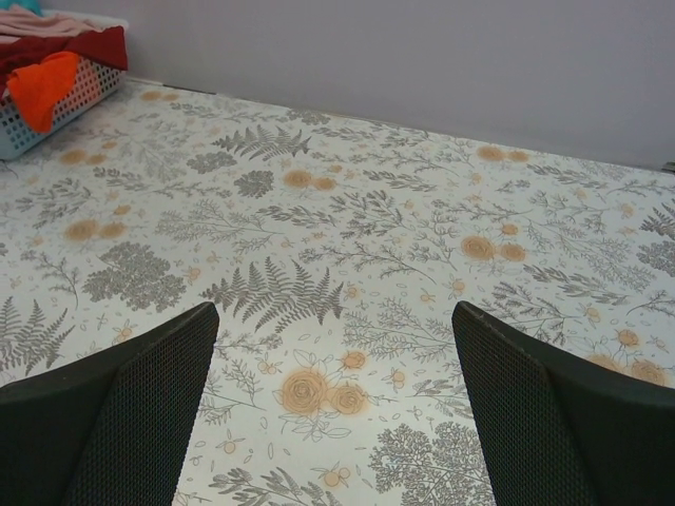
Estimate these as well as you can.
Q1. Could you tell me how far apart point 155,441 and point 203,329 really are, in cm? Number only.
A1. 4.0

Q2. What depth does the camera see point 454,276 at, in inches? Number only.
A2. 18.3

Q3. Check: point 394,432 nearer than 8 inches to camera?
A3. No.

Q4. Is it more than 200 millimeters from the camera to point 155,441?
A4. No.

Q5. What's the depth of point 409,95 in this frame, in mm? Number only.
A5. 661

